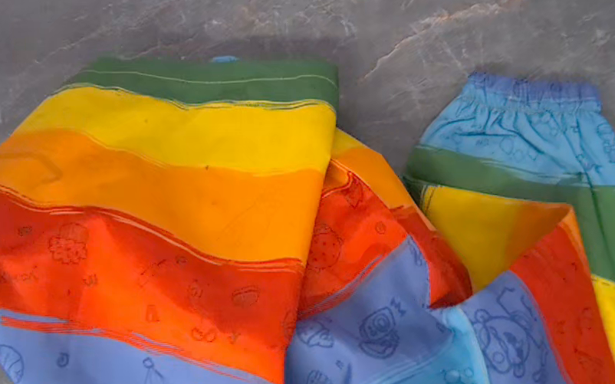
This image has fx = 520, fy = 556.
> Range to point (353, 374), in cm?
26.2
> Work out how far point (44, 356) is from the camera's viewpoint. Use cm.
24.8
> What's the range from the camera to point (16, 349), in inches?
9.6
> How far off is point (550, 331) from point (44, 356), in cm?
24.7
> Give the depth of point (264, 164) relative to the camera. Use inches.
12.3
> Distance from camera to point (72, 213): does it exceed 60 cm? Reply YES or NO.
NO
